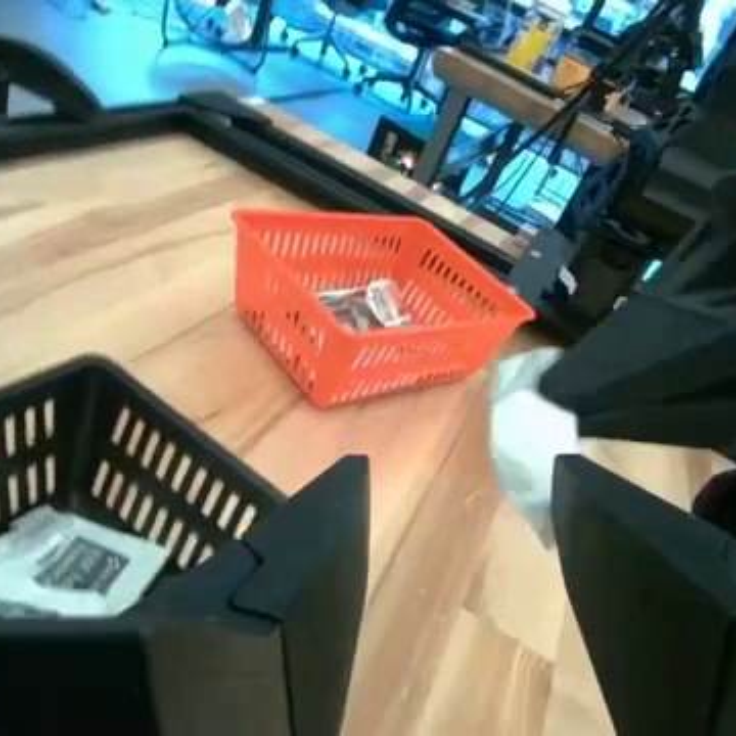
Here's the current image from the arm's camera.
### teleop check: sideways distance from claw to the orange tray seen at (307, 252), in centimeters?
7.1 centimeters to the left

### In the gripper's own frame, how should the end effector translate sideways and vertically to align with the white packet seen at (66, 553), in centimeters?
12.1 centimeters to the left and 7.3 centimeters down

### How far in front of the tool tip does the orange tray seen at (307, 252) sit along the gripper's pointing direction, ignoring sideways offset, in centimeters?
around 31.0 centimeters

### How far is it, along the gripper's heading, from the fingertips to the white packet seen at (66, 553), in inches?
around 3.4 inches

